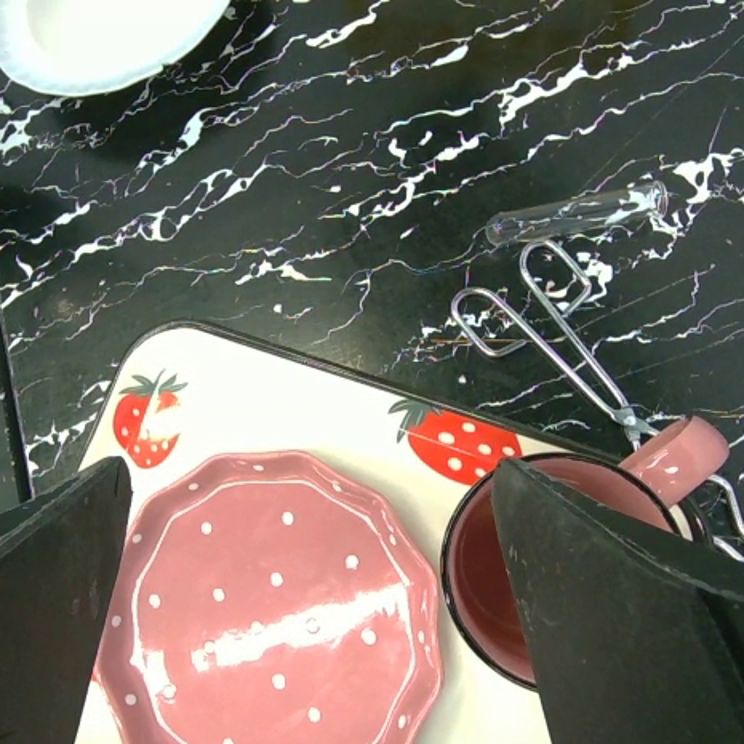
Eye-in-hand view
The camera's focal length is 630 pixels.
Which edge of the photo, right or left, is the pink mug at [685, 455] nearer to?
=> right
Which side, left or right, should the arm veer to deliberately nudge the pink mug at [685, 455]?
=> right
